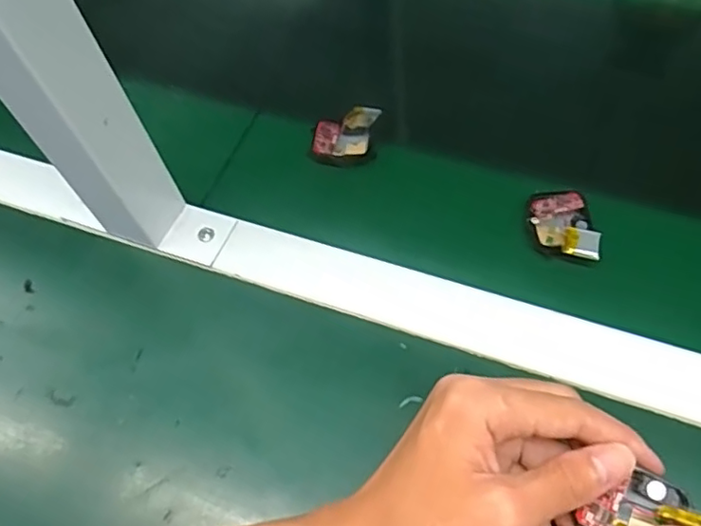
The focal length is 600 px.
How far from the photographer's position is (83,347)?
36.9 centimetres

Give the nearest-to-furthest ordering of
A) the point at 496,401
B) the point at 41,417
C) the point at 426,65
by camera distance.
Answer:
1. the point at 496,401
2. the point at 41,417
3. the point at 426,65

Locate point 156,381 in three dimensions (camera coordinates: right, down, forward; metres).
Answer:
(-0.113, 0.069, 0.355)

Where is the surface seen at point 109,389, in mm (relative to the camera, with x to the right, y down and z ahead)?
(-139, 73, 352)

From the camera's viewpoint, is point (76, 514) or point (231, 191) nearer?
point (76, 514)

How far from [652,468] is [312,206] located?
265 millimetres

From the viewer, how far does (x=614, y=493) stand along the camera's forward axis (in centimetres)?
25.4

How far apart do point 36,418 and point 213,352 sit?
10.4 centimetres

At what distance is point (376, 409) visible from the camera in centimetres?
33.3

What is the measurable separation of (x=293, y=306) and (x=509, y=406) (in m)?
0.16

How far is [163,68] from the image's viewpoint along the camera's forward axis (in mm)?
480

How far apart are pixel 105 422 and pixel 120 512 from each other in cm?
5.2

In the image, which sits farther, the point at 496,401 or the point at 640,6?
the point at 640,6

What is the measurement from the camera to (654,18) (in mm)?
1055

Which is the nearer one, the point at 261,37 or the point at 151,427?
the point at 151,427

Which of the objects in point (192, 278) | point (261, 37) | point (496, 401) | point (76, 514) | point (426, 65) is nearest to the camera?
point (496, 401)

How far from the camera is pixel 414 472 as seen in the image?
0.820 feet

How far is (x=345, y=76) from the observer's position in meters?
0.68

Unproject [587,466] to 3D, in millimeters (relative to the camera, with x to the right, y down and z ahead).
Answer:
(101, 86, 251)

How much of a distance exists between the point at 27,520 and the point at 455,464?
8.97 inches

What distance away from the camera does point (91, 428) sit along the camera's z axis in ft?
1.12

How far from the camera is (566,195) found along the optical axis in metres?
0.38

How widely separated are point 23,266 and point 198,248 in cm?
11.5
